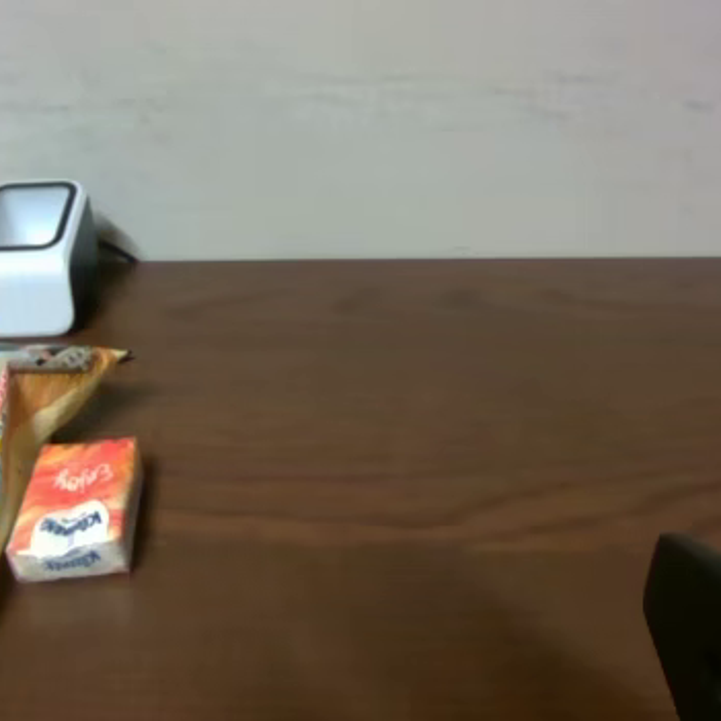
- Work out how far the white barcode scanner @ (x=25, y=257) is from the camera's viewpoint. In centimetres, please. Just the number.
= 47.6
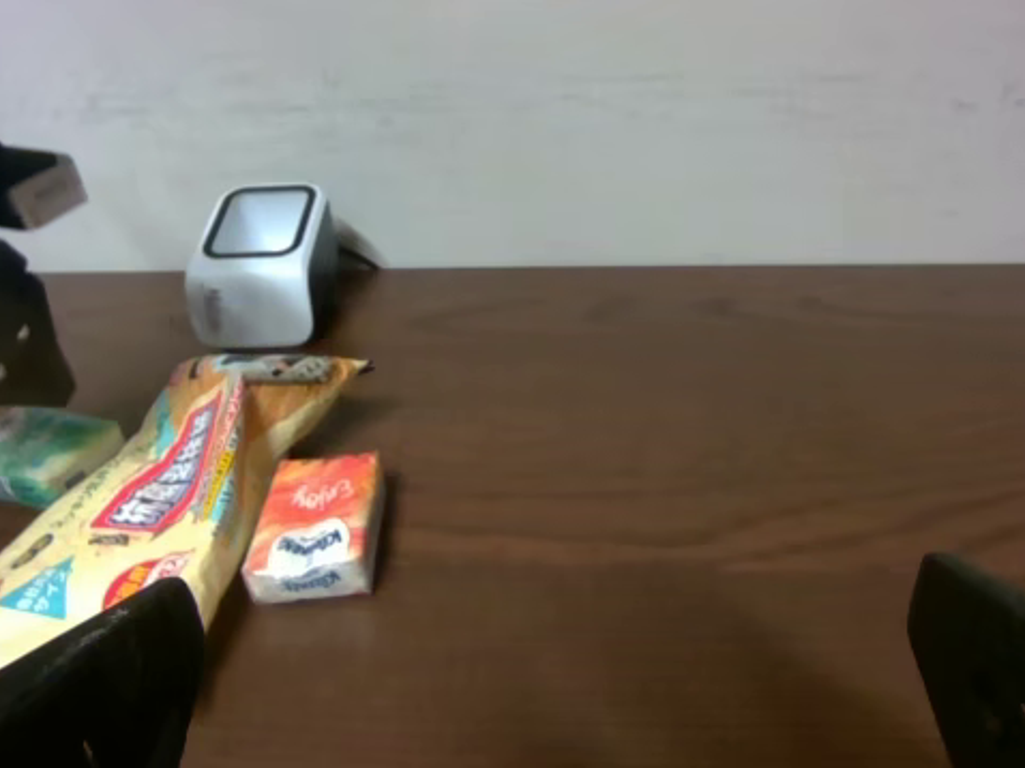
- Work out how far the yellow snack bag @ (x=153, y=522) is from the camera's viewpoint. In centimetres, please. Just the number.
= 30.1
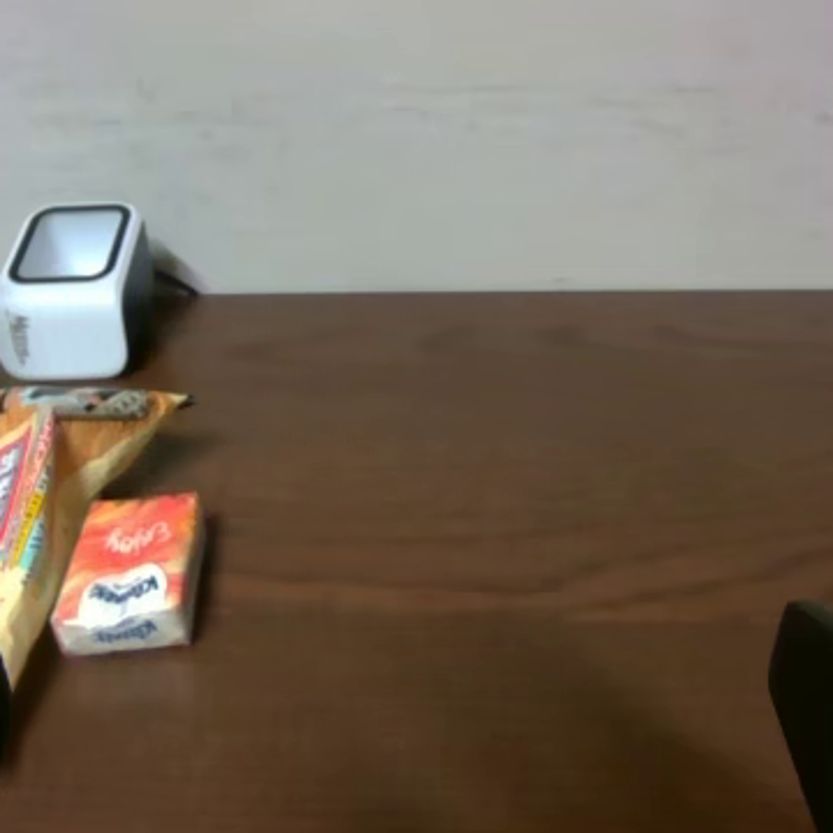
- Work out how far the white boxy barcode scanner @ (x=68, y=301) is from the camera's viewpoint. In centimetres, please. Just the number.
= 47.4
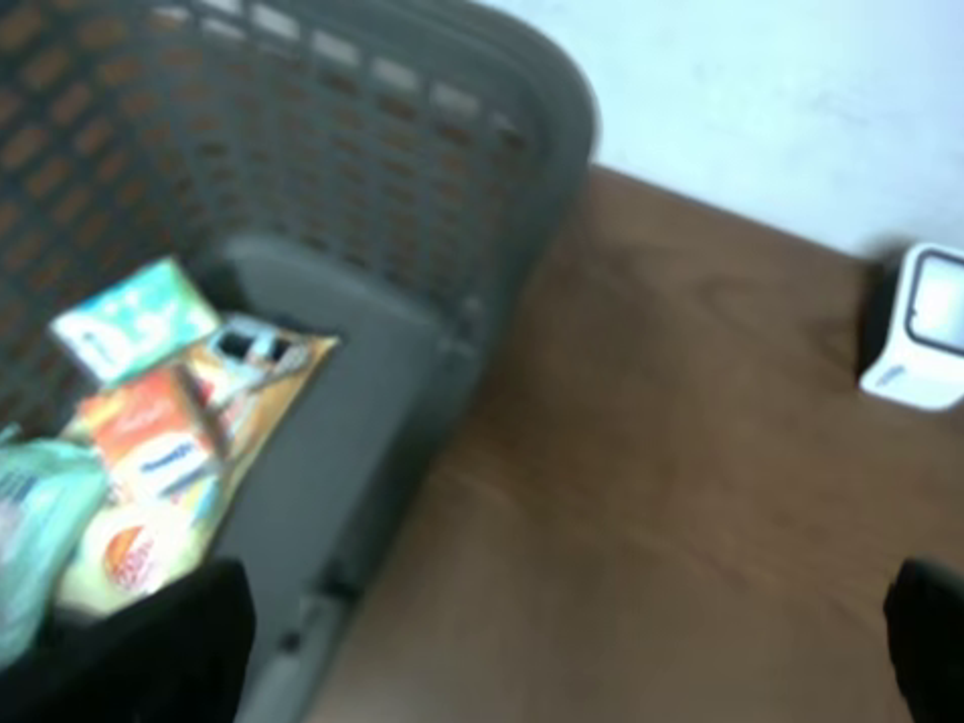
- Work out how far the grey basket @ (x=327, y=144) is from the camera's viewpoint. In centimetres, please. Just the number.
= 40.8
